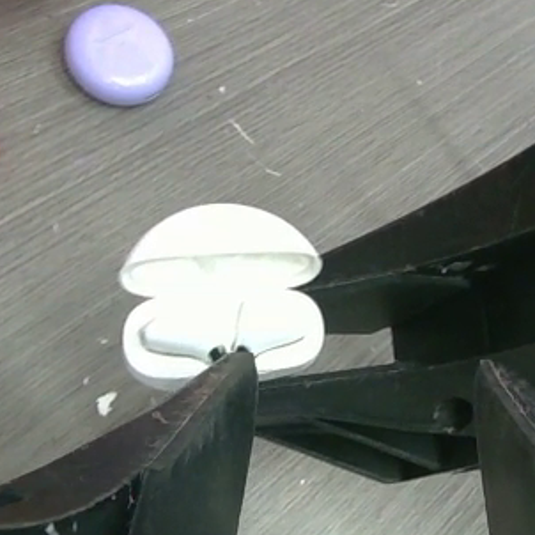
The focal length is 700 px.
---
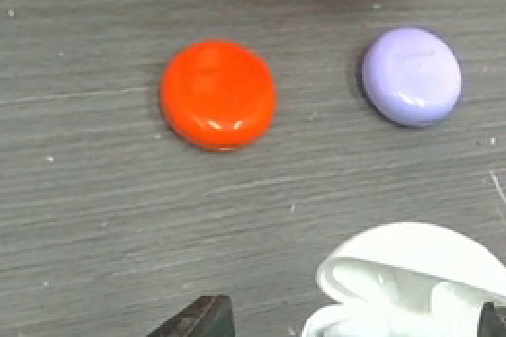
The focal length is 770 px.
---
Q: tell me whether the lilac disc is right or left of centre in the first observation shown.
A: left
